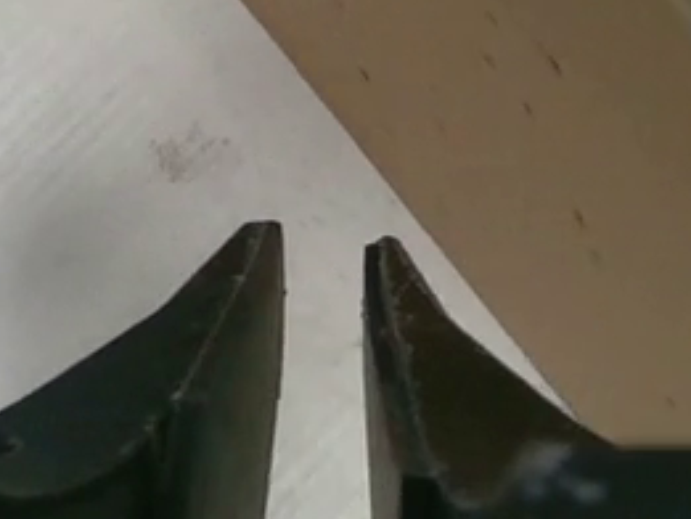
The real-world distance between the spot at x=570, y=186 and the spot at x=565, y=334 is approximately 7 centimetres.
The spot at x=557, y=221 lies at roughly 21 centimetres from the camera.
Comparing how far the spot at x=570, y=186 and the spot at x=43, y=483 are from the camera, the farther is the spot at x=570, y=186.
